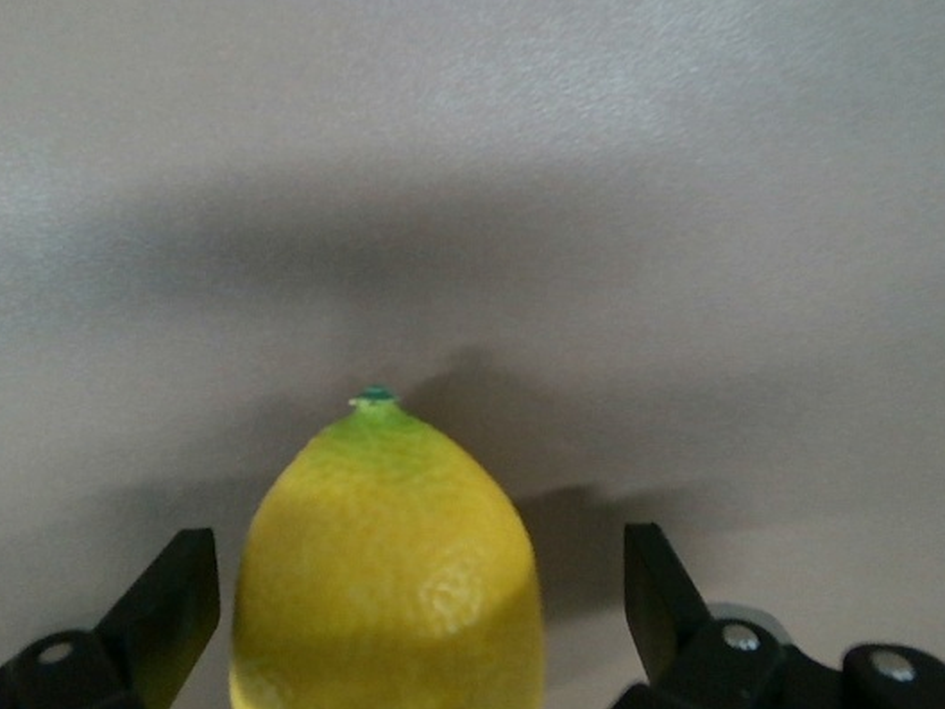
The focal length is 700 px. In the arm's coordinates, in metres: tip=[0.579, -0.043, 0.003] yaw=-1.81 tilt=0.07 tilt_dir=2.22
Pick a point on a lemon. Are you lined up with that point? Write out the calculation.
Lemon: at (389, 586)
Where the gripper would land: (422, 536)
Gap right in the image ≈ 0.000 m
Gap up in the image ≈ 0.016 m (measured parallel to the ground, though from here the point appears below the landing spot)
Image right, in the arm's axes = (cos(yaw), sin(yaw)) = (cos(-1.81), sin(-1.81)) = (-0.237, -0.972)
Image up, in the arm's axes = (-sin(yaw), cos(yaw)) = (0.972, -0.237)
Move = gap right · image right + gap up · image up = 0.000 · (-0.237, -0.972) + 0.016 · (0.972, -0.237) = (0.016, -0.004) m
New position = tip + move = (0.579, -0.043) + (0.016, -0.004) = (0.595, -0.047) m
Distance to move = √(0.016² + (-0.004)²) = 0.016 m
Lined up (within 0.02 m)? 0.016 < 0.02, so yes
